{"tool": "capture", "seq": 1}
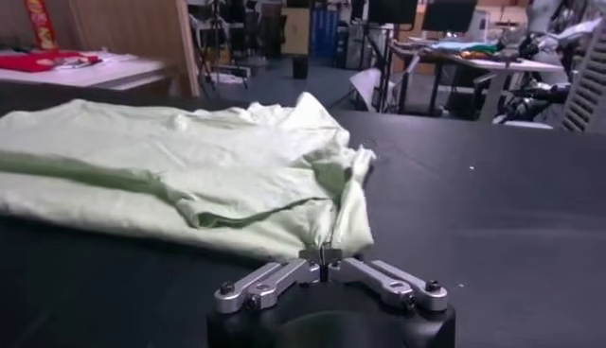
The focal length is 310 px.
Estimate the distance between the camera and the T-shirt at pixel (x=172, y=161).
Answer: 0.382 metres.
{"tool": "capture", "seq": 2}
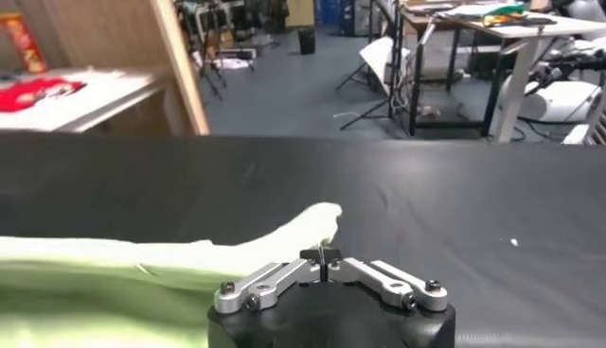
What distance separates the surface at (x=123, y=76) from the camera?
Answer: 1.064 metres.
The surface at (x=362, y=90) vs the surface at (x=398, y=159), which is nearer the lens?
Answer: The surface at (x=398, y=159).
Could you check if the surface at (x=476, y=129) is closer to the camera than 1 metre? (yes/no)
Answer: No.
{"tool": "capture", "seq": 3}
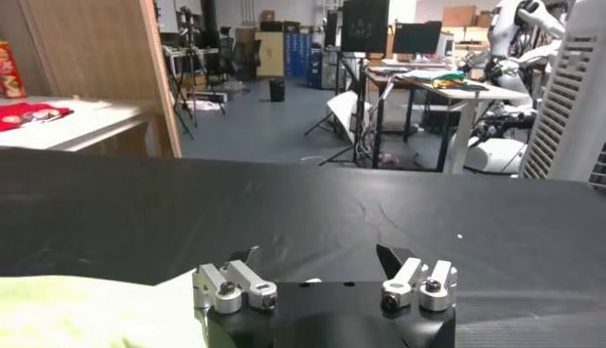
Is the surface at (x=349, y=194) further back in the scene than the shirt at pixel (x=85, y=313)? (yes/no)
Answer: Yes.
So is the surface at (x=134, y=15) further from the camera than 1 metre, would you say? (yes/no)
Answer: Yes.
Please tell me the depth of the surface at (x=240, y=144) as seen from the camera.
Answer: 3.167 metres.
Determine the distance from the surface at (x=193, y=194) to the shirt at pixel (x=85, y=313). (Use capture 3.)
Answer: 0.251 metres.
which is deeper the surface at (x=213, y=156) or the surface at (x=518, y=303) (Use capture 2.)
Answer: The surface at (x=213, y=156).
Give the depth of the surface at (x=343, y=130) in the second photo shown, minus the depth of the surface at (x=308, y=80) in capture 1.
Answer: -2.540 metres.
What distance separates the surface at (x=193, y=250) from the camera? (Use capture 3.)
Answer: 0.382 metres.
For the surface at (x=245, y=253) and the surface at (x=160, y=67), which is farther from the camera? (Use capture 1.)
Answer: The surface at (x=160, y=67).
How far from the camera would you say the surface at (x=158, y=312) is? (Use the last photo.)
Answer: 0.282 metres.
